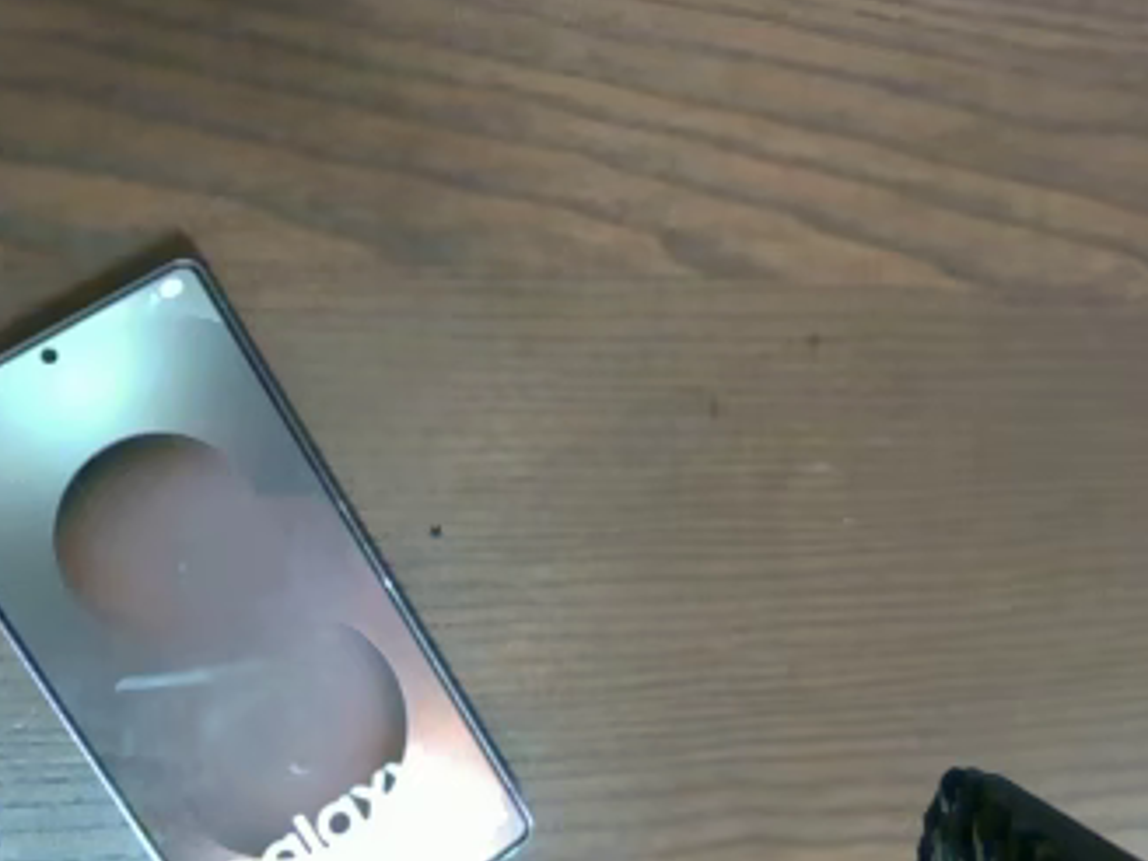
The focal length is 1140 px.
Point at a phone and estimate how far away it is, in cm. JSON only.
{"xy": [120, 481], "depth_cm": 25.6}
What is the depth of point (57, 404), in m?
0.252
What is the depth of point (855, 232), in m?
0.333
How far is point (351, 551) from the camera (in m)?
0.272
